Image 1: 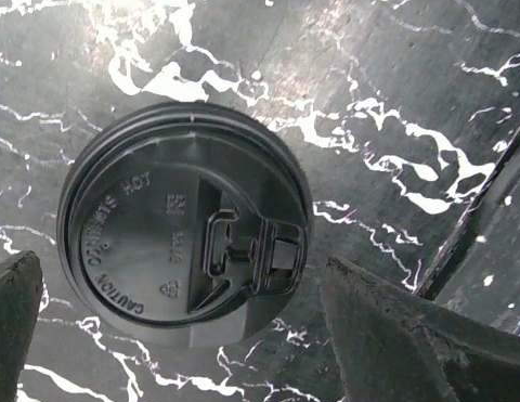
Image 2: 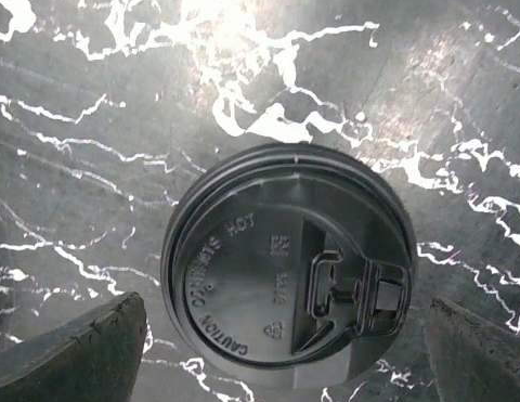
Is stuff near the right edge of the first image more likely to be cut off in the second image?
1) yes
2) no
1
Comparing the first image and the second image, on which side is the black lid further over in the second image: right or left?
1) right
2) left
1
